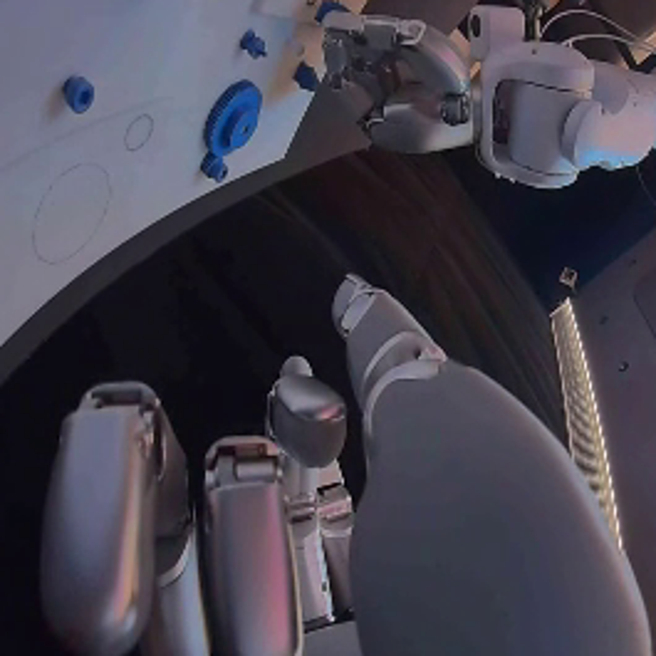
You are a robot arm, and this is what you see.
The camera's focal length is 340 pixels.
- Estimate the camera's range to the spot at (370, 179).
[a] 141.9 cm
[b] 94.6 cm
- [a]
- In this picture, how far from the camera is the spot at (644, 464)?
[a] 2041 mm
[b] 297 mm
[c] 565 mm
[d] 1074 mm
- [d]
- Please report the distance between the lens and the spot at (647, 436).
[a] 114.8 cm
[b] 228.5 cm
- [a]
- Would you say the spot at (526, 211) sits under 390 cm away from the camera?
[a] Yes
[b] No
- [a]
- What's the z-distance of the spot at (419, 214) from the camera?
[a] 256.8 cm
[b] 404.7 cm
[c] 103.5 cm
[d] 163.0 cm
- [d]
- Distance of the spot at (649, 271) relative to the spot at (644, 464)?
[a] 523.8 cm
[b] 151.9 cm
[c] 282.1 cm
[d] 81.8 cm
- [b]
